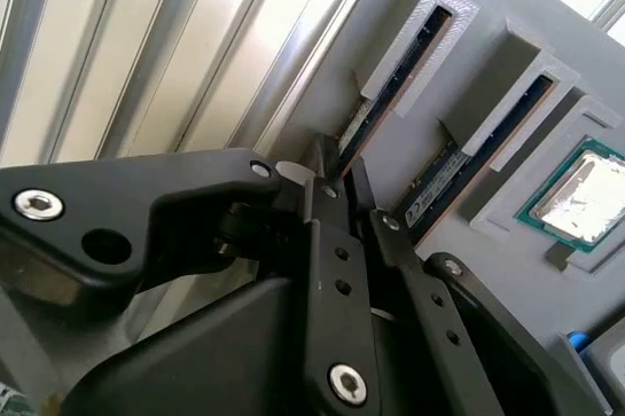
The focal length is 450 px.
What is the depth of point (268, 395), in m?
0.06
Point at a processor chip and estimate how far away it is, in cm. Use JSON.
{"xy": [588, 193], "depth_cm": 15.6}
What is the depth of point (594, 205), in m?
0.16
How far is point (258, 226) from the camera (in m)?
0.11
